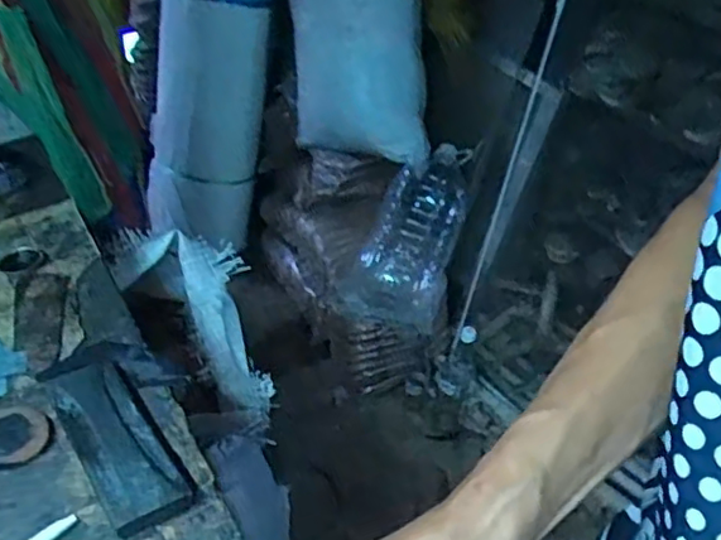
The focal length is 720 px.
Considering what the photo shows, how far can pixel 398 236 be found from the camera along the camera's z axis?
1646 millimetres

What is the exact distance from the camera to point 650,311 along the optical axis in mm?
366

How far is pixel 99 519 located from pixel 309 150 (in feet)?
4.80

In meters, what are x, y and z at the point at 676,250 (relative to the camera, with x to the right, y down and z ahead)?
(0.165, -0.010, 0.374)

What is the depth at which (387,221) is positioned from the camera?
1610 millimetres

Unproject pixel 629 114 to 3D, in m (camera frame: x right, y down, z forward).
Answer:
(0.573, -0.332, 1.531)

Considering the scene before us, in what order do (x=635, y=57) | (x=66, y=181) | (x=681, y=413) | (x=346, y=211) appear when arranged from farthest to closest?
(x=346, y=211), (x=635, y=57), (x=66, y=181), (x=681, y=413)

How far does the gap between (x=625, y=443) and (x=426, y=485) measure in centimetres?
125.9

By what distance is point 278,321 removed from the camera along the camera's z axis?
188.6cm

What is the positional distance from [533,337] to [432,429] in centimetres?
33.5

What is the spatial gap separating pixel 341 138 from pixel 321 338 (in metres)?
0.50

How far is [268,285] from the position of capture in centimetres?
193.6

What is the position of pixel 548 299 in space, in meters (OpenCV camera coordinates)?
(0.461, 0.073, 1.764)

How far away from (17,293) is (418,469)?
1.10 m

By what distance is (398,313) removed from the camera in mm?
1656

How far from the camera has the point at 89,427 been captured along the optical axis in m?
0.52

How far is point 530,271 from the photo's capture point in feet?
6.21

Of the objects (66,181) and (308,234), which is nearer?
(66,181)

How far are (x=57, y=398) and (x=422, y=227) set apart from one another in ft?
3.96

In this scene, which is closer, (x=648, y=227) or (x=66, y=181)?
(x=66, y=181)

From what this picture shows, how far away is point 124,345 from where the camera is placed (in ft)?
2.03

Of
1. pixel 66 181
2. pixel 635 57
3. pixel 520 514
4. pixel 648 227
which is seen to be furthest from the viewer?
pixel 648 227

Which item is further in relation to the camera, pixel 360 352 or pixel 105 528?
pixel 360 352
